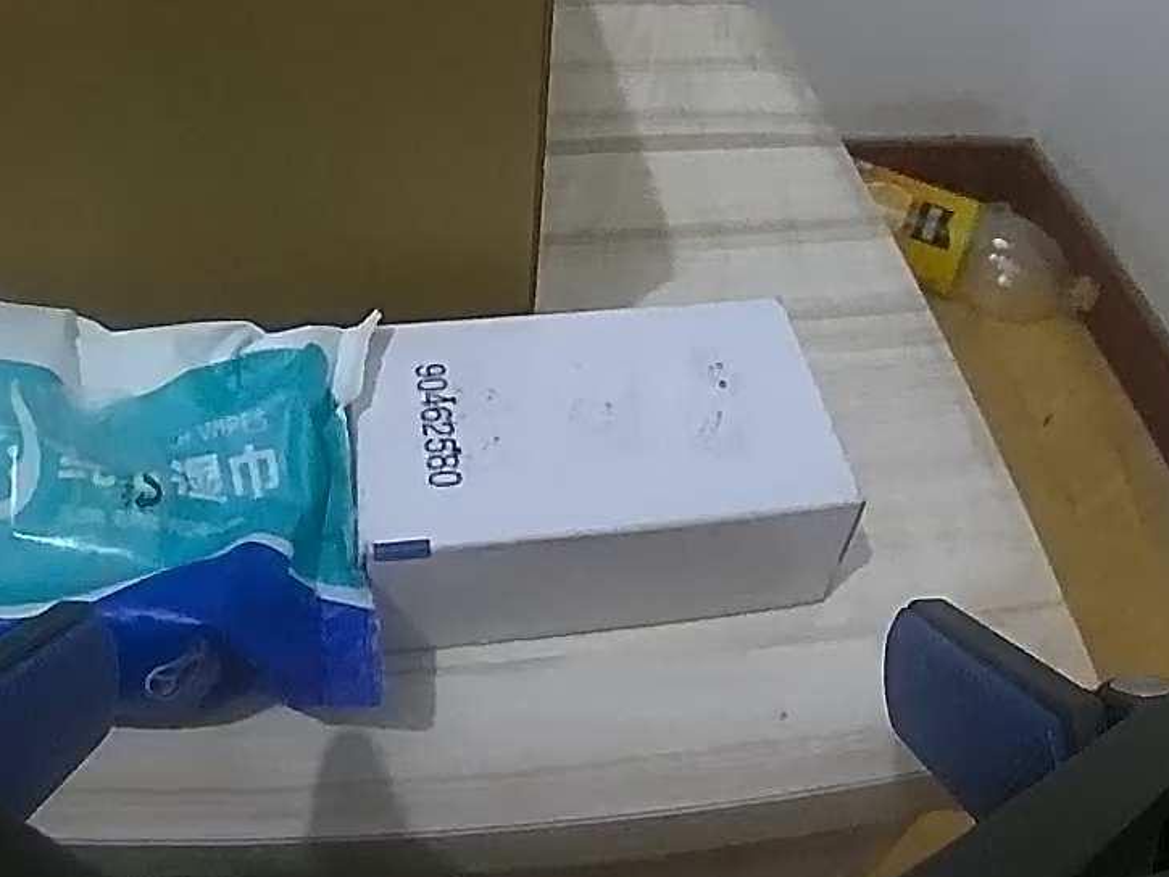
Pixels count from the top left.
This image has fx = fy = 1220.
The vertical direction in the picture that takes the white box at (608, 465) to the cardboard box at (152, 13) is up.
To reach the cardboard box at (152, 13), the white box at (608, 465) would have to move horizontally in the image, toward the left.
